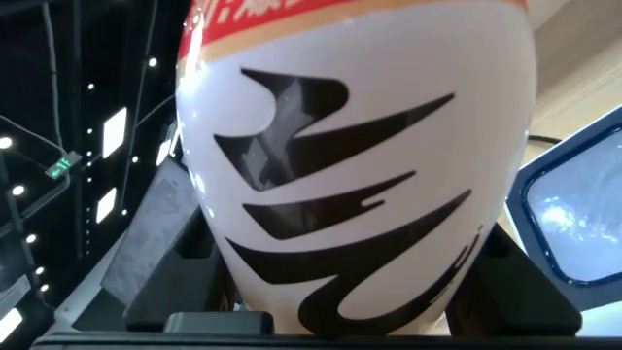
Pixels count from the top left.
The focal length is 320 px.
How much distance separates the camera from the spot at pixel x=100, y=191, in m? In this image, the depth of the spot at pixel x=100, y=191 is roughly 3.511 meters.
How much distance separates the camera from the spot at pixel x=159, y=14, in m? In this image, the depth of the spot at pixel x=159, y=14 is roughly 3.033 meters.
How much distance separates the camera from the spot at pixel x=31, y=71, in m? In this image, the depth of the spot at pixel x=31, y=71 is roughly 2.275 meters.
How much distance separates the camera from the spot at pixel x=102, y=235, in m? In this image, the depth of the spot at pixel x=102, y=235 is roughly 3.730 meters.
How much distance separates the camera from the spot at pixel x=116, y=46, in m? In this image, the depth of the spot at pixel x=116, y=46 is roughly 2.779 meters.
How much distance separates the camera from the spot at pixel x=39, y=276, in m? In this image, the depth of the spot at pixel x=39, y=276 is roughly 3.239 meters.
